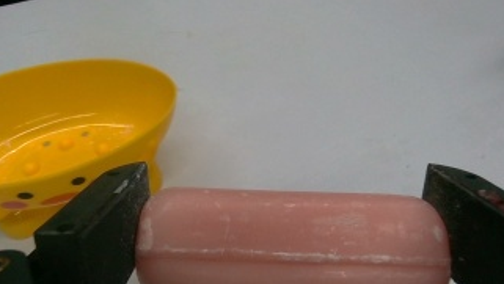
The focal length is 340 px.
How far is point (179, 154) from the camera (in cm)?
21.5
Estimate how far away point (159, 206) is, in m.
0.082
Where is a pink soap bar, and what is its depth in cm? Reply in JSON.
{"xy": [252, 248], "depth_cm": 7.7}
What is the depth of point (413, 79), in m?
0.269
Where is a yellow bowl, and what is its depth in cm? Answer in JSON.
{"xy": [36, 127], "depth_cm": 18.4}
